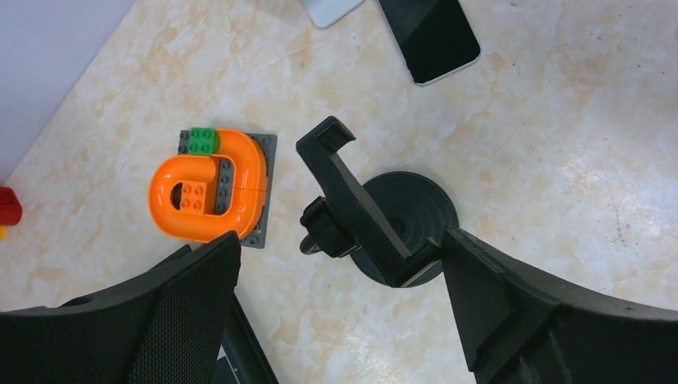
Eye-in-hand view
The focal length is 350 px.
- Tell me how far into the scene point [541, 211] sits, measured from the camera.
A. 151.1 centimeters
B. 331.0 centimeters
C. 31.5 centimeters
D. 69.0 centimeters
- C
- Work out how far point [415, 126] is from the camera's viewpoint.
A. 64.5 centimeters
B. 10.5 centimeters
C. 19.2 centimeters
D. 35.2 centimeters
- D
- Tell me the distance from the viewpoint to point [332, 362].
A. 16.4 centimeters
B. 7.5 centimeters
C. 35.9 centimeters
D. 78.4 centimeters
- C
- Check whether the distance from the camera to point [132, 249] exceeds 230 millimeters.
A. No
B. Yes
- B
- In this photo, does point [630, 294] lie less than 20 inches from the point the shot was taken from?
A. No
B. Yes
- B
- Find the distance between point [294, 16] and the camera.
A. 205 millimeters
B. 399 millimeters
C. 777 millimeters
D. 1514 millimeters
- B
